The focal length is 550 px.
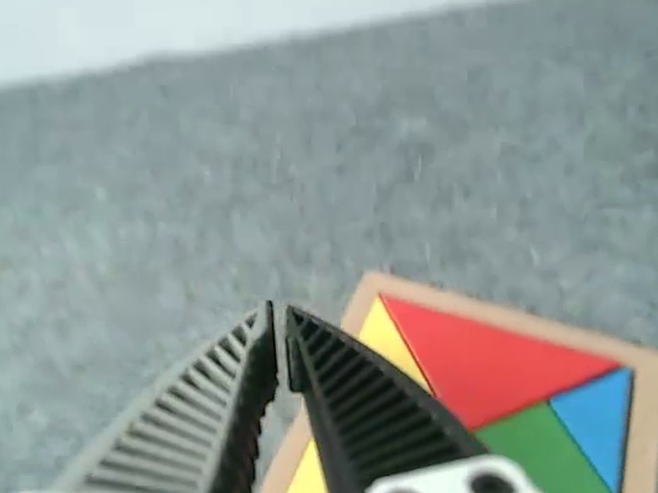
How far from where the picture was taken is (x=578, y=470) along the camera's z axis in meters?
0.18

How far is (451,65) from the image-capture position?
0.36 meters

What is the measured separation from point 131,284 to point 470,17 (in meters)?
0.30

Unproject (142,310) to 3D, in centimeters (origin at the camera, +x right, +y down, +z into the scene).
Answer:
(-8.7, 3.0, 25.7)

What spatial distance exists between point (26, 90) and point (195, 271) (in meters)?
0.24

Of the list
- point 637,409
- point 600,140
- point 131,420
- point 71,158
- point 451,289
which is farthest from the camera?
point 71,158

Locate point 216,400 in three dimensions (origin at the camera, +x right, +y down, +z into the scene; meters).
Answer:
(-0.019, 0.026, 0.094)

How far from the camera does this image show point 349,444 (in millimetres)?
86

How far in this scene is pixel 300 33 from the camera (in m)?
0.42

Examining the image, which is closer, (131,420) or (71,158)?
(131,420)

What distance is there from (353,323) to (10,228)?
8.16 inches

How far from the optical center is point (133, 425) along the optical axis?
0.09 meters

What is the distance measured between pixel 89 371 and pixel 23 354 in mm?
36

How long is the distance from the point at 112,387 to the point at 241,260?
0.08 m

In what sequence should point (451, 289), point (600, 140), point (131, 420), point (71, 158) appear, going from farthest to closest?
point (71, 158)
point (600, 140)
point (451, 289)
point (131, 420)

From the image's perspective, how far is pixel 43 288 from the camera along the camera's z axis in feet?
0.90

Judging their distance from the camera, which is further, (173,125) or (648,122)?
(173,125)

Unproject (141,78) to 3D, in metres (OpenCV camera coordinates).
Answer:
(-0.136, -0.121, 0.398)

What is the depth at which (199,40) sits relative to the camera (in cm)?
42.3

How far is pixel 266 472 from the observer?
199mm

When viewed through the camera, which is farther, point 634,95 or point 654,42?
point 654,42

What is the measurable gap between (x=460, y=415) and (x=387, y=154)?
160 millimetres

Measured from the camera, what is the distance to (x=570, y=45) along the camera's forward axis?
0.36 metres
